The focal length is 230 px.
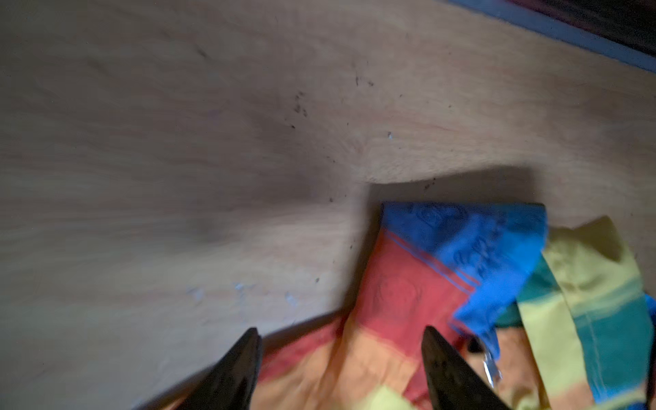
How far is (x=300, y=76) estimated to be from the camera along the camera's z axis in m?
0.145

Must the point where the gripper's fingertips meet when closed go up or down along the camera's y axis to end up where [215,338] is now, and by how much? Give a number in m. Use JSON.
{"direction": "down", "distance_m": 0.022}

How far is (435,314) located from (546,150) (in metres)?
0.188

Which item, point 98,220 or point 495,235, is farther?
point 495,235

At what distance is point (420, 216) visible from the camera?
0.152 metres

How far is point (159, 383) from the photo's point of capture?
12.5 centimetres

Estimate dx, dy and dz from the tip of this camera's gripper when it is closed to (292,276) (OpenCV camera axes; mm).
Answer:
(-26, -9, 50)

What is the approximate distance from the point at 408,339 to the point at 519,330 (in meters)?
0.086

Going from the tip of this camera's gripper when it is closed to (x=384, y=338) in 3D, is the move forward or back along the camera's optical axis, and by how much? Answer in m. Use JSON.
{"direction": "forward", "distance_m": 0.043}

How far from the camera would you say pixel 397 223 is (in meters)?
0.149

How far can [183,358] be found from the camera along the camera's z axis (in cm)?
12.9

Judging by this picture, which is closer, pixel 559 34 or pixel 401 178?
pixel 401 178

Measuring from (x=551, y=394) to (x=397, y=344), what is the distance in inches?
4.71

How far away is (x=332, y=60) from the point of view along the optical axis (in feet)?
0.494

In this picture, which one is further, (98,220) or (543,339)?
(543,339)

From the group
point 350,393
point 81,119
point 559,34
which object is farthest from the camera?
point 559,34

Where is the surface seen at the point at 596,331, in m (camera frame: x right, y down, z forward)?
(0.171, 0.076, 0.149)

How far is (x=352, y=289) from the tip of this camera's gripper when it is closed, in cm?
6.3

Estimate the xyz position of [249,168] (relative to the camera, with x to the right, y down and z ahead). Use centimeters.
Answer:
(-5.0, -2.1, 13.7)

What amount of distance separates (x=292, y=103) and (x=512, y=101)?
0.190 metres

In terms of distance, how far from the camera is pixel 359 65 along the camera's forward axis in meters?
0.156

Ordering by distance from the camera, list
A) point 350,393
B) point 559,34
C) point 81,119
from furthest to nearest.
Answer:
point 559,34 > point 350,393 > point 81,119

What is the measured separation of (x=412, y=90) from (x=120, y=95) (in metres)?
0.177

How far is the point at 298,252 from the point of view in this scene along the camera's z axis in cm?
14.6

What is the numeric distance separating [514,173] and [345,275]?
6.72 inches

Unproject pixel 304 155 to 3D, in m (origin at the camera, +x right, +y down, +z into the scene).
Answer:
(-0.019, -0.031, 0.146)

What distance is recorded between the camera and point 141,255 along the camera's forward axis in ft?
0.400
